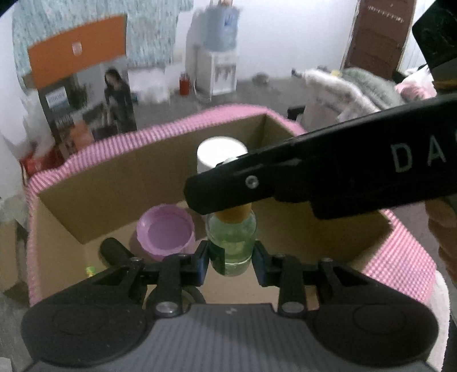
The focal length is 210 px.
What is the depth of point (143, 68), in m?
1.383
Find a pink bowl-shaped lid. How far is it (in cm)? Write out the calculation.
Position in the image: (165, 232)
Endpoints: (136, 240), (193, 221)
Size in pixels = √((193 − 136)² + (240 − 221)²) = 60 px
Physical size ≈ 7.5 cm
Depth = focal length × physical size / size in pixels = 210 × 7.5 / 60 = 26.2 cm
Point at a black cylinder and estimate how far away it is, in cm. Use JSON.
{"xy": [114, 252], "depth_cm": 23.2}
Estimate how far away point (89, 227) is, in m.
0.239
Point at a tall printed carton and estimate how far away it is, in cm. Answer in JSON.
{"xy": [85, 85], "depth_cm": 71.9}
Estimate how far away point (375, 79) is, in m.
0.689
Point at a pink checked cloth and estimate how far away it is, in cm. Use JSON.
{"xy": [114, 140], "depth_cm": 37.8}
